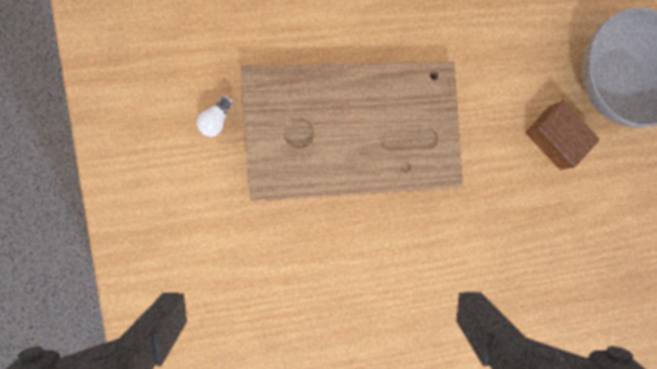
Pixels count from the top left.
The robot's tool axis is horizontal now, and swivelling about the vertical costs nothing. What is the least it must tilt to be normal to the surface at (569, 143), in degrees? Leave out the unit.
89

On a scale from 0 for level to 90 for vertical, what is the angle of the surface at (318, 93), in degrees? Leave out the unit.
0

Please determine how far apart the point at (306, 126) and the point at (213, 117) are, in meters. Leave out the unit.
0.08

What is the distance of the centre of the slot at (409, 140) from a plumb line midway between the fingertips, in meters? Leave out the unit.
0.15

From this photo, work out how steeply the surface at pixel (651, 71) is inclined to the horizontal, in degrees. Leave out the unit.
28

